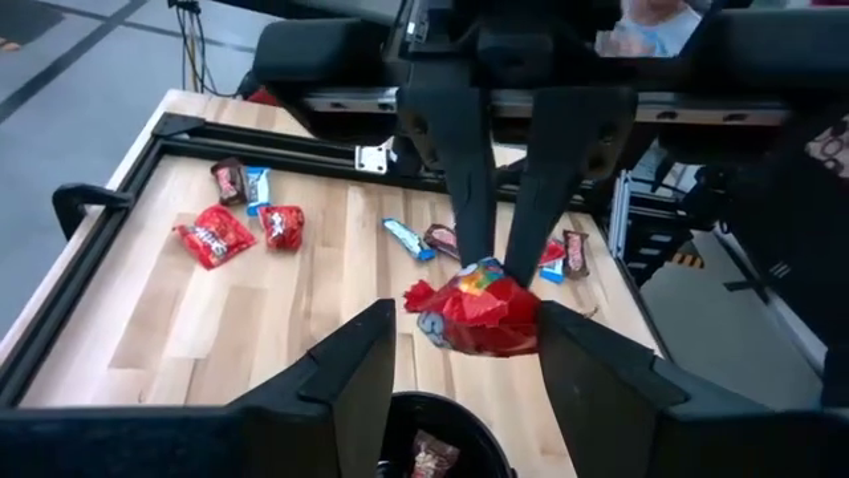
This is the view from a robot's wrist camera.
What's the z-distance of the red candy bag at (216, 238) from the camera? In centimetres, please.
Around 53.5 cm.
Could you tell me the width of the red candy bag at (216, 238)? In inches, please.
My estimate is 2.7 in.
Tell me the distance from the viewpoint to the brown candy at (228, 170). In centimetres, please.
I'd estimate 61.3 cm.
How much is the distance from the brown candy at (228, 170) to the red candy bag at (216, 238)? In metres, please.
It's about 0.127 m.
